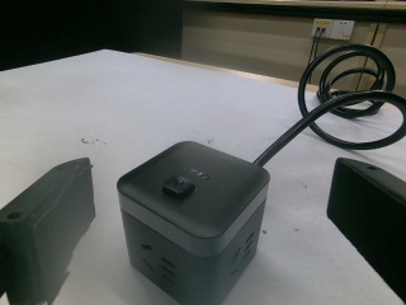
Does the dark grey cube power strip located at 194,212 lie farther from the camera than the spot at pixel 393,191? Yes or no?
yes

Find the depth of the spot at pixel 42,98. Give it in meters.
0.375 meters

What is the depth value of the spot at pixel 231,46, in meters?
1.597 meters

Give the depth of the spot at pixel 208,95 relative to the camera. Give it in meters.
0.393 meters

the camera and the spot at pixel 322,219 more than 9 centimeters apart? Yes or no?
yes

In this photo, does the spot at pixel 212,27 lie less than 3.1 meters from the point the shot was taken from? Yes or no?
yes

